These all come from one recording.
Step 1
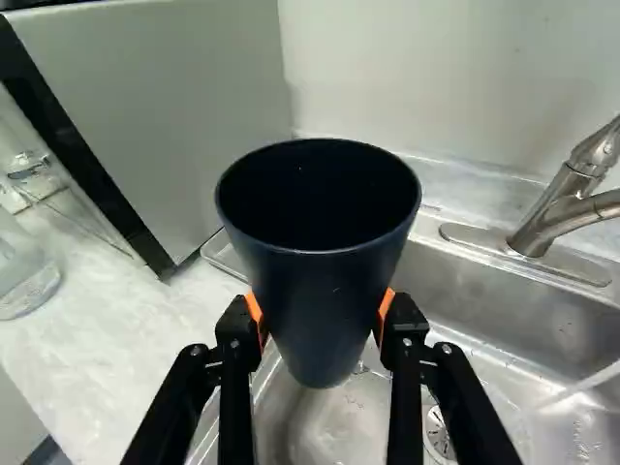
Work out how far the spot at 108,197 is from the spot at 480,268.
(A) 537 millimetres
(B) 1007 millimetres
(A)
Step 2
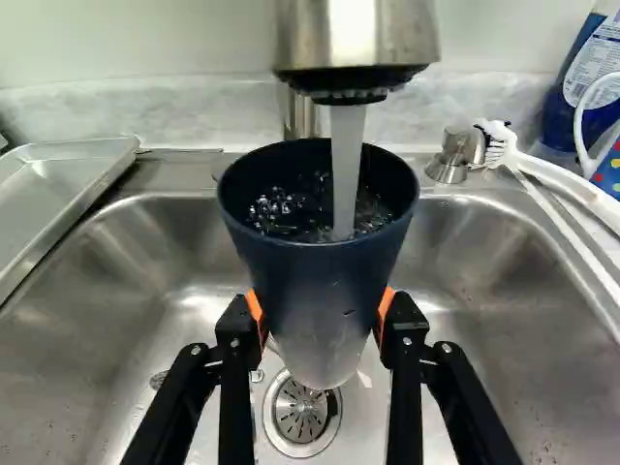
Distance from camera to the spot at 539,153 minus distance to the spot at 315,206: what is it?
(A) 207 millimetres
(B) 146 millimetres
(A)
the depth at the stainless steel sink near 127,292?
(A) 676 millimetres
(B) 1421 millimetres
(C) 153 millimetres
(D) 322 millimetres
(D)
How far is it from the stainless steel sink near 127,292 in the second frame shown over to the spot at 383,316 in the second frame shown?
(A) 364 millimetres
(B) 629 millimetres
(A)
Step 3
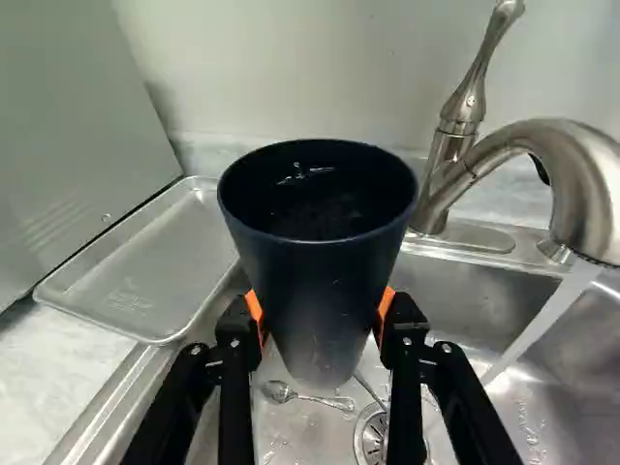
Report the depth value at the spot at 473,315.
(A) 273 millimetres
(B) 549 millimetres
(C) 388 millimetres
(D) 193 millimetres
(C)
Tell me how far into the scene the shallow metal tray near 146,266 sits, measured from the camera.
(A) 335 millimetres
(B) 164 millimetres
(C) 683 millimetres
(A)
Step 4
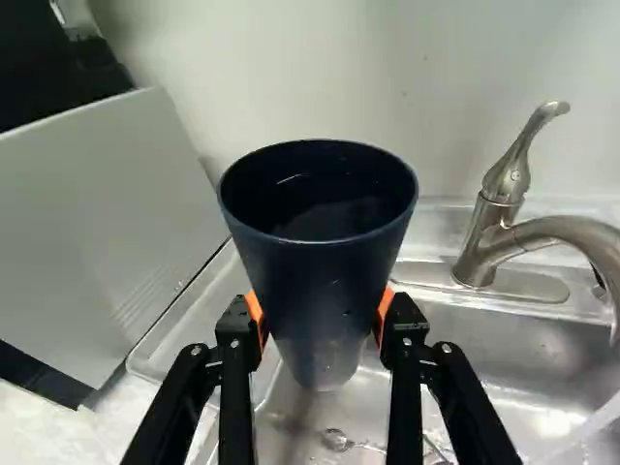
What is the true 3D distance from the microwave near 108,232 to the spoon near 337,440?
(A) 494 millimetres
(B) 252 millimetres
(A)
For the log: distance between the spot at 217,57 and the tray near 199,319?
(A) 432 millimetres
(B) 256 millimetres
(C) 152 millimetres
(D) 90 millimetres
(A)
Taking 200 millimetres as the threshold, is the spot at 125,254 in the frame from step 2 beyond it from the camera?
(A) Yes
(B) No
(A)
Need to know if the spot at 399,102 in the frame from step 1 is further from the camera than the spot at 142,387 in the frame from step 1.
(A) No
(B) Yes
(B)
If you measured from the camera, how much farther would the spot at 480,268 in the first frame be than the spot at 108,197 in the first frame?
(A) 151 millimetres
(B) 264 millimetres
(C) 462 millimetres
(A)
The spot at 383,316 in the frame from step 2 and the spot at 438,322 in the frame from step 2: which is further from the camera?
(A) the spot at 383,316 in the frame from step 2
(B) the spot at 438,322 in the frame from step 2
(B)
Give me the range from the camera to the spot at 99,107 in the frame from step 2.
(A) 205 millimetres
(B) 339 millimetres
(B)
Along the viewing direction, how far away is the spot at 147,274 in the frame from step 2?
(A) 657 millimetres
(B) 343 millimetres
(B)
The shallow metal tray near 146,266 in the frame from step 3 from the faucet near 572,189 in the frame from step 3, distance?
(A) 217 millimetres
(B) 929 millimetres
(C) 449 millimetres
(C)
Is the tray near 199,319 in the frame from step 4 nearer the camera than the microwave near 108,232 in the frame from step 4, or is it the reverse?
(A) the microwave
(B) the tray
(A)
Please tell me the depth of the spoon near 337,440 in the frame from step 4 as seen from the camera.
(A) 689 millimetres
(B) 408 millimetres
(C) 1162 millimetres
(B)
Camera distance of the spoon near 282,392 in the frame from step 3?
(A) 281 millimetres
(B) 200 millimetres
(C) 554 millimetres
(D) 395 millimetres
(D)
